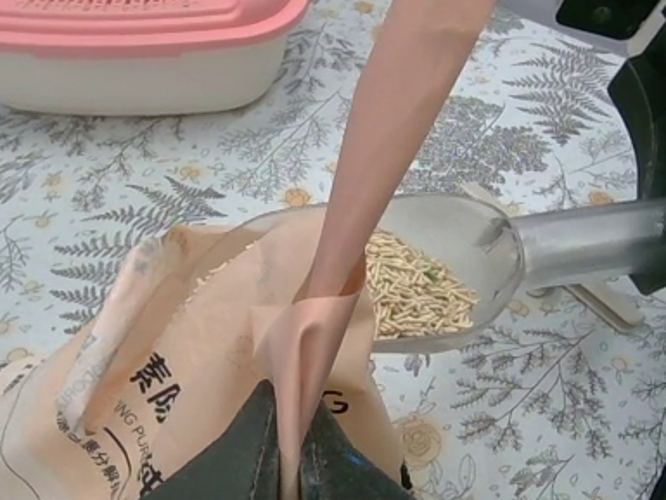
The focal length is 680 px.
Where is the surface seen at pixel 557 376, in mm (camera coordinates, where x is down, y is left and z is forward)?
(74, -132, 399)

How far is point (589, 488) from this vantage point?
1.151 feet

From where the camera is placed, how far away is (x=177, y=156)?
0.506 metres

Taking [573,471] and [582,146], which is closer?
[573,471]

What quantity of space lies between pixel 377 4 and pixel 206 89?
0.246 meters

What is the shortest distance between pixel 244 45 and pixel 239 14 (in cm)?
2.0

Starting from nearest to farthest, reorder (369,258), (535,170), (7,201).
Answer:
(369,258) → (7,201) → (535,170)

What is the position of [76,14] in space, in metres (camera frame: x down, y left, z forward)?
(-0.154, 0.169, 0.453)

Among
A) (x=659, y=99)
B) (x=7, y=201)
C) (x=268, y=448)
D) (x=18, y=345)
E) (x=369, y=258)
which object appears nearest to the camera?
(x=268, y=448)

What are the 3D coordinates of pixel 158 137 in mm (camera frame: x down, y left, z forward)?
(-84, 133, 518)

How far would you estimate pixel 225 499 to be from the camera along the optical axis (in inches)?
3.17

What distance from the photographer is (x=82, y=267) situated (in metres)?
0.426

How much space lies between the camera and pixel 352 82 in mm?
584

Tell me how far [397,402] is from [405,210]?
0.503ft

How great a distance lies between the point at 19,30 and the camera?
45.1cm

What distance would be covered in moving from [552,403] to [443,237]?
0.587 feet

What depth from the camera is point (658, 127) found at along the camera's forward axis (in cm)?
30.4

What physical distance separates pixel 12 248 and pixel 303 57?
299 millimetres

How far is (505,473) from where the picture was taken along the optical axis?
0.353 metres

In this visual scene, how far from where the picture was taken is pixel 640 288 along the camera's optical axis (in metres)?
0.268

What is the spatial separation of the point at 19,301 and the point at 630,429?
366mm

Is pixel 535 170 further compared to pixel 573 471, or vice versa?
pixel 535 170

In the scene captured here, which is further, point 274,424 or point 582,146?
point 582,146
